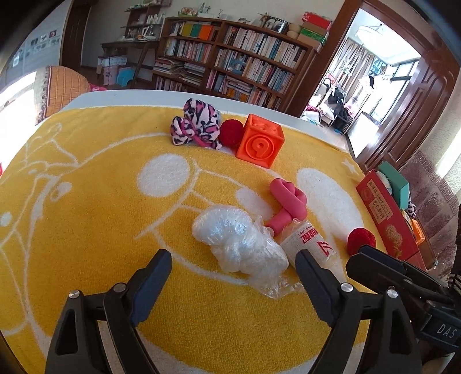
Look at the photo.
Q1. Quick check: width of the red ball at (230, 132)?
A1. roughly 3.3cm

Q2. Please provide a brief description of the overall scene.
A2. Several small objects rest on a table with a yellow, white-patterned surface, while black gripper parts are visible along the lower edge of the view. Behind the table stands a wooden bookcase filled with books. To the right of the bookcase, an open doorway leads to a brightly lit area.

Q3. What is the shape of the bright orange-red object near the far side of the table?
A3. Roughly a cube.

Q4. Which is the more faraway one, the object at (86, 201) or the red ball at (230, 132)?
A4. the red ball

